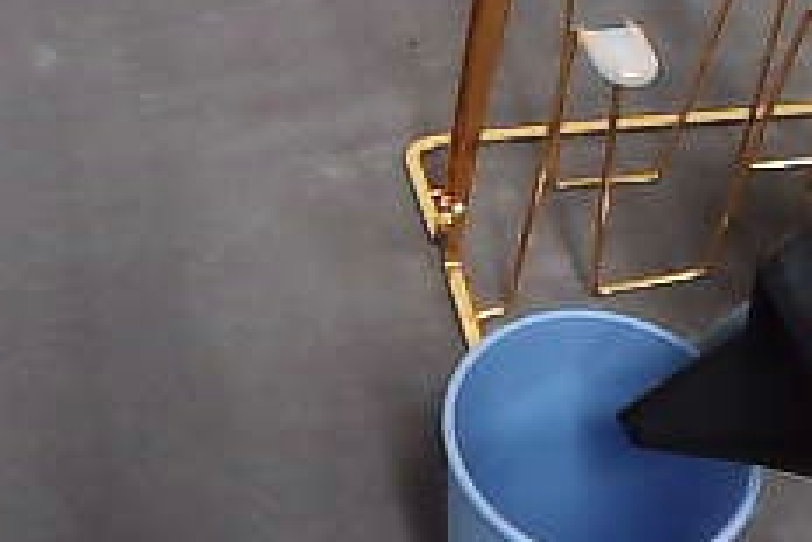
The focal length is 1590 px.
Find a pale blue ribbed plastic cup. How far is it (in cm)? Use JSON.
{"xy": [621, 508], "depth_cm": 46.7}
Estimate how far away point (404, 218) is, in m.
0.623
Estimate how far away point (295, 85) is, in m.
0.676
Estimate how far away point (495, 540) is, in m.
0.396
